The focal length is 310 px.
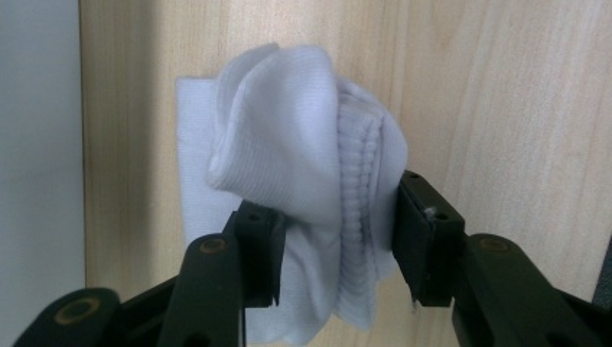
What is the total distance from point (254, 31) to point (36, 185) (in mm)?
95

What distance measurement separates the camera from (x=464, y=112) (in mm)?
113

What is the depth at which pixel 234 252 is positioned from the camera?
6.7 centimetres

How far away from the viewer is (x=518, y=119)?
11.2cm

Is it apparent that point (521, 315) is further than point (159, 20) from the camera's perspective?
No

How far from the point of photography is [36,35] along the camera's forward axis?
0.335 feet

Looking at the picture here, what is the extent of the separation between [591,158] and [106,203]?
0.19 meters

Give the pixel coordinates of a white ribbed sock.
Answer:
(289, 136)

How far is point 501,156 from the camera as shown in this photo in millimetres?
114

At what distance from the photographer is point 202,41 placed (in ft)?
0.38

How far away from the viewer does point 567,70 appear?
4.25 inches

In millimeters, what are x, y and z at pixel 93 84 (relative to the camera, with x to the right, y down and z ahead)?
(-84, -35, 123)

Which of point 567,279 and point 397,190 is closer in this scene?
point 397,190

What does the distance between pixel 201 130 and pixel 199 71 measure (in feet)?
0.12

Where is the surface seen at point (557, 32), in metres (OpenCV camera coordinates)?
(0.087, -0.048, 0.106)

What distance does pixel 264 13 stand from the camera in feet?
0.37

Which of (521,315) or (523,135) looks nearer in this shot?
(521,315)

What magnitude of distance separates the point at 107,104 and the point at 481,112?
143 mm
